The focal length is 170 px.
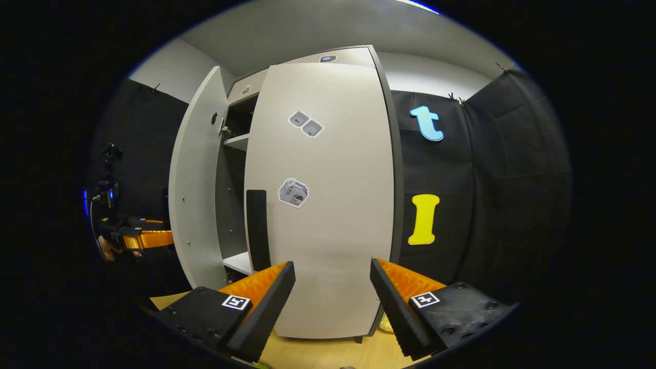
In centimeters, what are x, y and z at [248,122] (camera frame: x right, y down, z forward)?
(-30.1, -28.0, 51.0)

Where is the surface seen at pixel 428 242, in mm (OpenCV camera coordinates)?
(567, 347, 759)

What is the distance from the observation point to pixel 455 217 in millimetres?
718

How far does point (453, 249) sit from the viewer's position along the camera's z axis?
703 mm

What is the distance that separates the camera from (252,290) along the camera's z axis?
8.1 centimetres

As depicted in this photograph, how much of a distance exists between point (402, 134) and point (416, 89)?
0.537 m

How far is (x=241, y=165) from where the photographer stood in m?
0.508

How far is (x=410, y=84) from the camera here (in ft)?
2.958

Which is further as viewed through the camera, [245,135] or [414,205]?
[414,205]

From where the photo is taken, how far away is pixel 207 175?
362 mm

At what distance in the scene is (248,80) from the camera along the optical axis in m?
0.416

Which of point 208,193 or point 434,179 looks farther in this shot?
point 434,179

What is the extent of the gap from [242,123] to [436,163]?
97.0 cm

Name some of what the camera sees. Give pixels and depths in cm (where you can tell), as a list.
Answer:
- shelf (238,141): 43.1 cm
- cabinet (328,54)

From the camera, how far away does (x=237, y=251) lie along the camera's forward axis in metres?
0.462

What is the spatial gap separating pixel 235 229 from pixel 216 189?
0.166 meters

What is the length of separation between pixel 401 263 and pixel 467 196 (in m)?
0.594

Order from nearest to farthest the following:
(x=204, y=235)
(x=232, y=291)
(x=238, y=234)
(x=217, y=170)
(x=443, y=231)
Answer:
(x=232, y=291) → (x=204, y=235) → (x=217, y=170) → (x=238, y=234) → (x=443, y=231)
